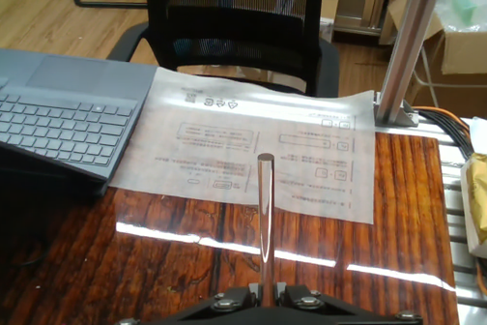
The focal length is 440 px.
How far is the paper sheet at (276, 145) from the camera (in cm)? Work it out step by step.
Real size ≈ 34.2 cm
Edges: (136, 128), (373, 157)
Size in pixels = √((373 − 136)² + (157 − 128)²) = 239 px
Distance = focal length × real size ÷ size in pixels = 440 × 34.2 ÷ 239 = 63.0 cm
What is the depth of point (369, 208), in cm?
55.8
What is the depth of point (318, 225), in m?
0.54
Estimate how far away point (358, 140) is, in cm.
62.9
